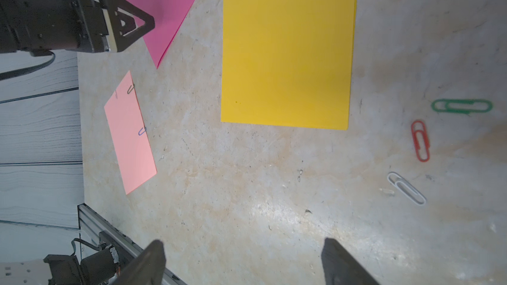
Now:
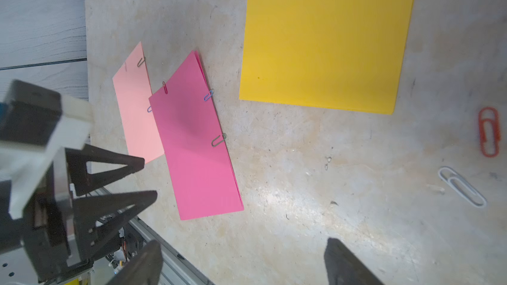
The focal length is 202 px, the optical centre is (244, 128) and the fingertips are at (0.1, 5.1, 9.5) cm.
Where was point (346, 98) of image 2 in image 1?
[310, 117]
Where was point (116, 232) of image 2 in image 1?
[110, 258]
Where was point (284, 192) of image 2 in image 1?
[266, 205]
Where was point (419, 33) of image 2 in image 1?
[361, 62]
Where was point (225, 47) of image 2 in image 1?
[206, 75]
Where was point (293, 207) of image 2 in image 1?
[274, 217]
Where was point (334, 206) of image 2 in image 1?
[308, 214]
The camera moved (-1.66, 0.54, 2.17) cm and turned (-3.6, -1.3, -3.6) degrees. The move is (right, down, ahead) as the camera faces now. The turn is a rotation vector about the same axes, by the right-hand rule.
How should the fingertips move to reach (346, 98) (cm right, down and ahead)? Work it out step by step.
Match in image 1: (310, 117)
Lens distortion: small
Corrected for the turn = (310, 117) rotated by (3.6, 1.3, 3.6) degrees = (316, 108)
Shift in x = 316 − 346 = -30 px
Pixels from centre = 316 − 244 = 72 px
Depth = (focal length × move right − pixels from centre × move ahead) / shift = (202 × (-1.66) − 72 × 2.17) / (-30) = (-335.32 − 156.24) / (-30) = -491.56 / (-30) = 16.4 cm
Right of the camera = (x − centre x) × depth / focal length = (346 − 244) × 16.4 / 202 = 8.3 cm
Down from the camera = (y − centre y) × depth / focal length = (98 − 128) × 16.4 / 202 = -2.4 cm
From the fingertips = (right, down, depth) − fingertips = (8.3, -2.4, 16.4) − (0.1, 5.1, 9.5) = (8.2, -7.5, 6.9) cm
Would the fingertips close on that exact spot? no
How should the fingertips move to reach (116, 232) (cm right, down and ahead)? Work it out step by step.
Match in image 1: (110, 258)
Lens distortion: small
Corrected for the turn = (110, 258) rotated by (3.6, 1.3, 3.6) degrees = (114, 231)
Shift in x = 114 − 116 = -2 px, too small to triangulate
Depth ≈ 20.1 cm
Right of the camera ≈ -12.9 cm
Down from the camera ≈ 9.6 cm
From the fingertips = (right, down, depth) − fingertips = (-12.9, 9.6, 20.1) − (0.1, 5.1, 9.5) = (-13.0, 4.5, 10.6) cm
Would the fingertips close on that exact spot? no
